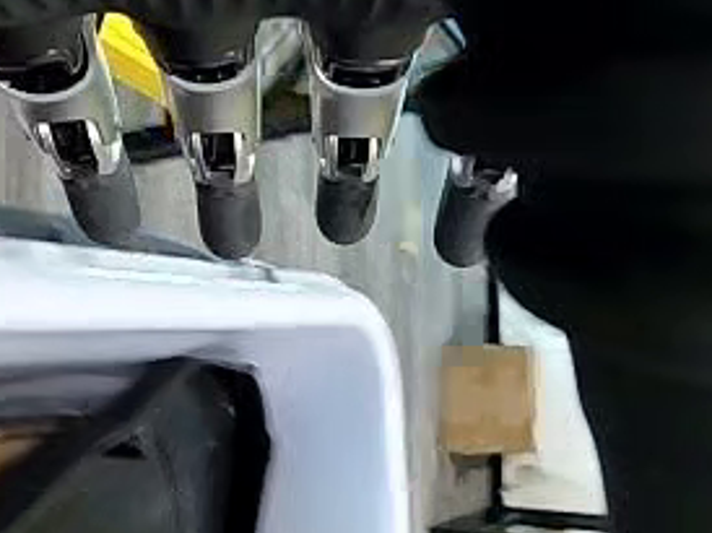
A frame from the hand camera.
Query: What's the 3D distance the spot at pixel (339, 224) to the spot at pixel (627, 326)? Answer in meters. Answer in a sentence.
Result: The actual distance between the spot at pixel (339, 224) and the spot at pixel (627, 326) is close to 0.138 m.
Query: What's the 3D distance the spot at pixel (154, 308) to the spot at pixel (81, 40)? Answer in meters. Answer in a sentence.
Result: The actual distance between the spot at pixel (154, 308) and the spot at pixel (81, 40) is close to 0.115 m.
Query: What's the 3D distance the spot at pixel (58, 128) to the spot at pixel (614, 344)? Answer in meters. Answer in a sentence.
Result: The actual distance between the spot at pixel (58, 128) and the spot at pixel (614, 344) is close to 0.117 m.
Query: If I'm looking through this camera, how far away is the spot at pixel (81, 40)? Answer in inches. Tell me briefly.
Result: The depth of the spot at pixel (81, 40) is 4.8 in.
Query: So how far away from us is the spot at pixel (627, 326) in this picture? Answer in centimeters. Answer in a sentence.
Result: From the viewpoint of this photo, the spot at pixel (627, 326) is 5.9 cm away.
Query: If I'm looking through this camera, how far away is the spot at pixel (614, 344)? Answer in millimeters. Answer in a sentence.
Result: From where the picture was taken, the spot at pixel (614, 344) is about 61 mm away.
